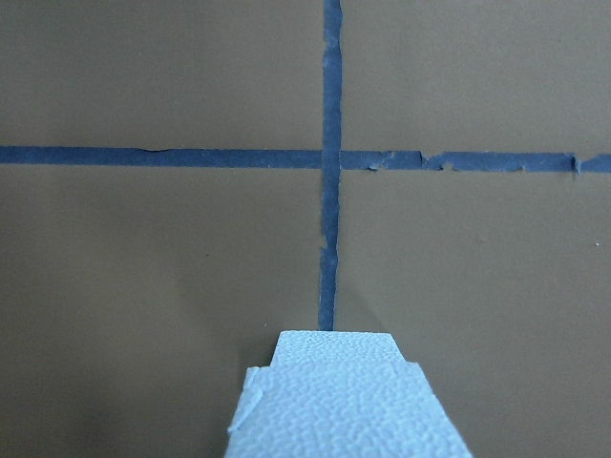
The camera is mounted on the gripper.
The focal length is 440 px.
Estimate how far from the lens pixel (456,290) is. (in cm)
Around 23.9 cm.

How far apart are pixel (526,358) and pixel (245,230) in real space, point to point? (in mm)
167 mm

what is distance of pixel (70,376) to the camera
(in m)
Close to 0.253 m.

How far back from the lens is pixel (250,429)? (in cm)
Depth: 12.6 cm.

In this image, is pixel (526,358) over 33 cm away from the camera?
no

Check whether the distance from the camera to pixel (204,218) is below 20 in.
yes

